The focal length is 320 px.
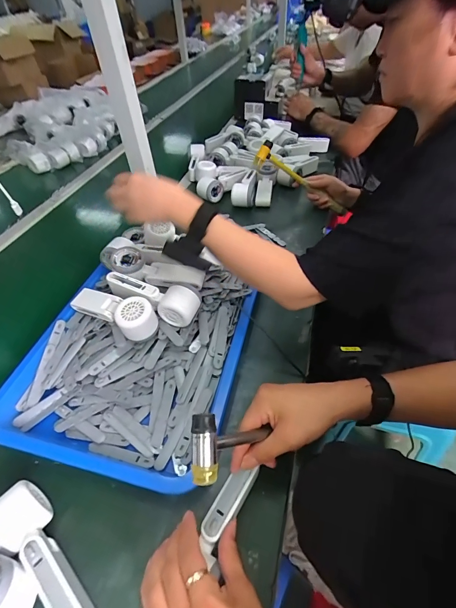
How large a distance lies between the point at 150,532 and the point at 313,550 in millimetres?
185

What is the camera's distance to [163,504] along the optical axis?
15.31 inches

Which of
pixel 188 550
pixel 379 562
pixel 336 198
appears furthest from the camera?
pixel 336 198

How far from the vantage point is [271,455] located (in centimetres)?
34.8

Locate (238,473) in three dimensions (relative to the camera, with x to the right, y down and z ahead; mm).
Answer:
(12, 193, 359)

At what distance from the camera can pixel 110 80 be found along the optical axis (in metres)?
0.604

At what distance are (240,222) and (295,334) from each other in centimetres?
38.6

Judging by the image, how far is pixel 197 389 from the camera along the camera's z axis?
18.27 inches

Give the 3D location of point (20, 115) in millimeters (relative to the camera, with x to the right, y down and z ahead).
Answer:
(-1013, -920, 1542)

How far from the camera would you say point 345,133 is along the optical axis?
1.019 metres

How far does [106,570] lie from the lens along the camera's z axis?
346 mm

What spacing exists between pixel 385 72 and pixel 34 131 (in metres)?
1.461

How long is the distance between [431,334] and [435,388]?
25.7 cm

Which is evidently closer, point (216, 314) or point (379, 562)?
point (379, 562)

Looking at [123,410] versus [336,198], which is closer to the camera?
[123,410]

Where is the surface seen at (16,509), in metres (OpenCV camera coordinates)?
(-0.231, 0.224, 0.345)

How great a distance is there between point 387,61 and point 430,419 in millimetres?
506

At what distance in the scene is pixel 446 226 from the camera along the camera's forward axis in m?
0.410

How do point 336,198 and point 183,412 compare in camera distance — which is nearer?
point 183,412

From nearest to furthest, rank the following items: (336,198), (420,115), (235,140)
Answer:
(420,115) → (336,198) → (235,140)

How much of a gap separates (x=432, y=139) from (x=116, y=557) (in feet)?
2.270

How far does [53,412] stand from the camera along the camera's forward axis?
463mm

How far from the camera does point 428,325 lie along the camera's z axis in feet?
1.868
